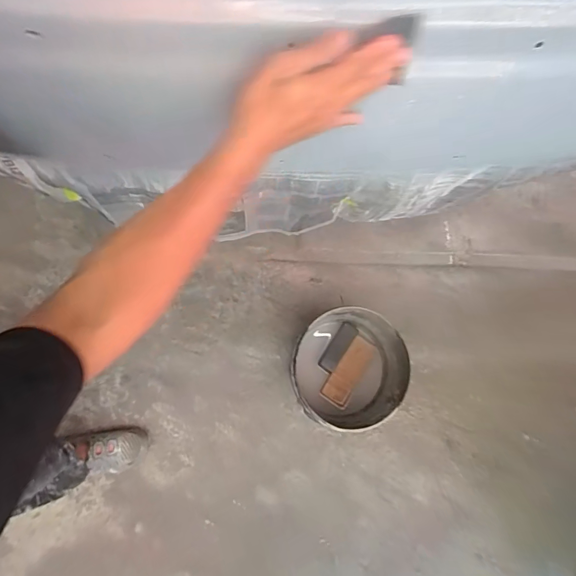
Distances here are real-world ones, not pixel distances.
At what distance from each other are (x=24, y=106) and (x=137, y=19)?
209 millimetres

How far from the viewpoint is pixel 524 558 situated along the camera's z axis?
41.90 inches

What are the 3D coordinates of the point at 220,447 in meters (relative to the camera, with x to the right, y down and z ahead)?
(-0.217, 0.508, 1.260)

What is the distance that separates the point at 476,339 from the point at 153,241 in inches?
48.62

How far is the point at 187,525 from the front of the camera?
3.986 ft

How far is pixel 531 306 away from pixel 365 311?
2.262 ft

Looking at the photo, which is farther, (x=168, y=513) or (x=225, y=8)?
(x=168, y=513)

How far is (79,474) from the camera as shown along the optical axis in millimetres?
1042

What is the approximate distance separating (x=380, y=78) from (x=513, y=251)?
50.18 inches

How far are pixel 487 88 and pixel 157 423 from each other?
1228mm

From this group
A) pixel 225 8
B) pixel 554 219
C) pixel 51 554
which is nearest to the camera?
pixel 225 8

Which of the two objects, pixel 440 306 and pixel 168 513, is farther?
pixel 440 306

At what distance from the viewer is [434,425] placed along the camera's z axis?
1.257 meters

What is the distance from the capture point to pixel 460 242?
56.80 inches

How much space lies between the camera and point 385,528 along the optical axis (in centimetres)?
116.6

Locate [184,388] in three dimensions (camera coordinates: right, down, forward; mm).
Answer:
(-341, 331, 1303)

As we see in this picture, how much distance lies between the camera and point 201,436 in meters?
1.259

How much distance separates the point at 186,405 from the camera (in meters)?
1.281

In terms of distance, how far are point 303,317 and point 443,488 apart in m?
0.676

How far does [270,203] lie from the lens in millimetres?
805

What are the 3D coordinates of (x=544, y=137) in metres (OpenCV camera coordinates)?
(0.346, -0.203, 0.533)

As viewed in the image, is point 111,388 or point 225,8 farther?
point 111,388

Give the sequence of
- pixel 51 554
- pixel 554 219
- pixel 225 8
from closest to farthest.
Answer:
1. pixel 225 8
2. pixel 51 554
3. pixel 554 219
